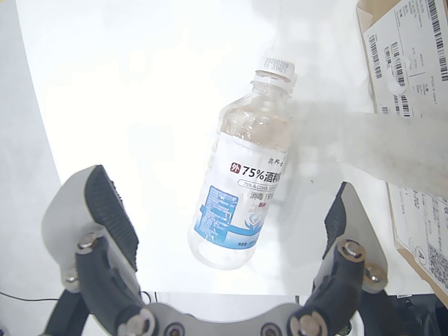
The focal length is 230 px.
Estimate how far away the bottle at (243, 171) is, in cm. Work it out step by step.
Actual size ≈ 17.3 cm
Opposite edges: (218, 268), (274, 58)
Size in the image = √((274 − 218)² + (268 − 58)²) = 217 px
Distance = focal length × actual size ÷ size in the image = 230 × 17.3 ÷ 217 = 18.3 cm
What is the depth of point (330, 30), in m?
0.192
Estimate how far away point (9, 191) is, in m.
1.099
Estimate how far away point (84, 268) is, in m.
0.072
